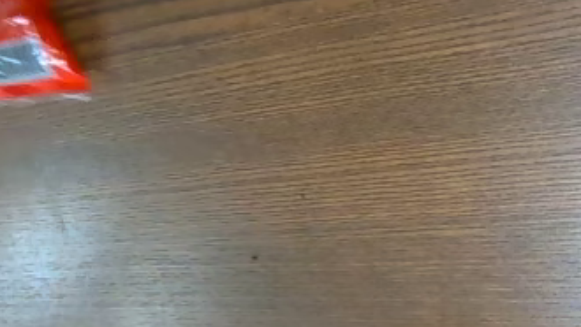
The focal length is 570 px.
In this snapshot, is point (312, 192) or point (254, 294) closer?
point (312, 192)

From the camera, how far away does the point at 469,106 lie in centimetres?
22.2

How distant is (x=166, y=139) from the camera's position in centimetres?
26.4

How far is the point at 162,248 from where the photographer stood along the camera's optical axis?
0.291 m

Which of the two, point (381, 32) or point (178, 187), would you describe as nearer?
point (381, 32)

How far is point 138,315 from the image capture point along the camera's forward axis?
315 millimetres

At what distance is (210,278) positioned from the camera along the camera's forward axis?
29.1 cm

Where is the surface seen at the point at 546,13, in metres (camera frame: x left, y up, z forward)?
(-0.088, 0.052, 0.202)

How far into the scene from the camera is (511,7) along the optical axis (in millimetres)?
204

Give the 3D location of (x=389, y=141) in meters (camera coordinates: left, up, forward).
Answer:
(-0.040, 0.009, 0.236)

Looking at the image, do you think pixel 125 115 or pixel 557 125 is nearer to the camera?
pixel 557 125

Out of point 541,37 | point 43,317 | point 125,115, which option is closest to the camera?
point 541,37

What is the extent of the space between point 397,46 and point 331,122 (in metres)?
0.041

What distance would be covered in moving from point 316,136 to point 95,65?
10.7 cm

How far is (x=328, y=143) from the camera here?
0.798 feet

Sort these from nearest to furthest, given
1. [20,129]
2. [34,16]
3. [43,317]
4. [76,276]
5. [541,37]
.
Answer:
[541,37] < [34,16] < [20,129] < [76,276] < [43,317]

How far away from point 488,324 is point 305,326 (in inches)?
3.37

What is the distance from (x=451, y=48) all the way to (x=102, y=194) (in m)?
0.181

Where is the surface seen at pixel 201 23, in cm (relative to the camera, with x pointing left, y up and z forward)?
(3.7, 5.8, 23.7)

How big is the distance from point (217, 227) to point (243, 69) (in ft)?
0.266

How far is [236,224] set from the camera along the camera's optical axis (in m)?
0.272

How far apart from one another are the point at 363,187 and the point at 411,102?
0.042 m

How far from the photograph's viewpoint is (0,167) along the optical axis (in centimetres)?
29.9
